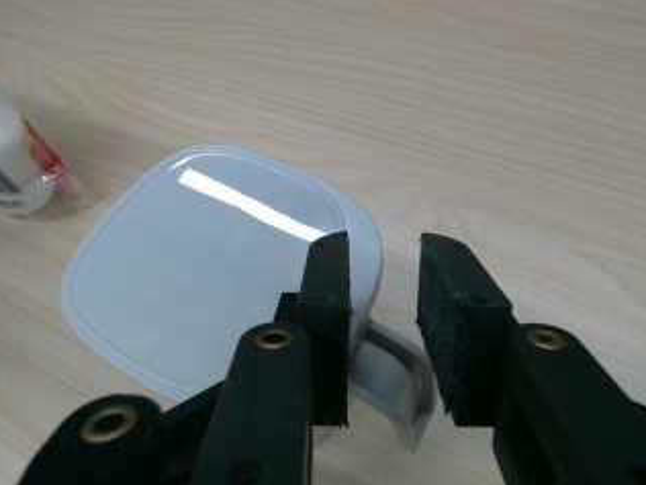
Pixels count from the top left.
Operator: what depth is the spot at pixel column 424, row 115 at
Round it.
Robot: Approximately 30 centimeters.
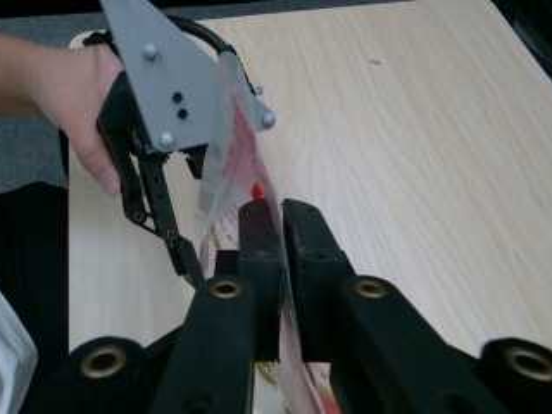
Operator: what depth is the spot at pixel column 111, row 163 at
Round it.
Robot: Approximately 21 centimeters.
